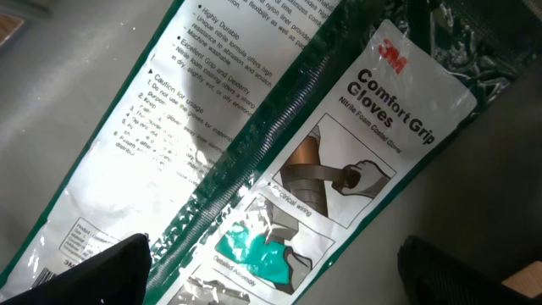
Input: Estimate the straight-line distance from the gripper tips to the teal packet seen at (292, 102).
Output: about 7 cm
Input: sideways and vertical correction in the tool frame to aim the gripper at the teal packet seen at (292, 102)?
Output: right 1 cm / up 4 cm
